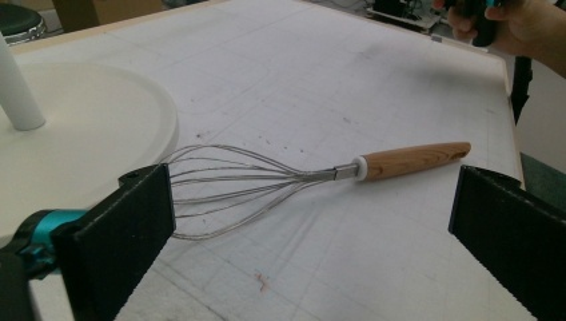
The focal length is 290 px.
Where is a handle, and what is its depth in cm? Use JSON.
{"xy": [386, 163], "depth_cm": 22.1}
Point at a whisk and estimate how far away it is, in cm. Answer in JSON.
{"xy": [240, 179], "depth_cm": 21.6}
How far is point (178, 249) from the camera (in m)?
0.167
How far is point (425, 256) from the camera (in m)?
0.186
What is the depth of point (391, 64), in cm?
43.6
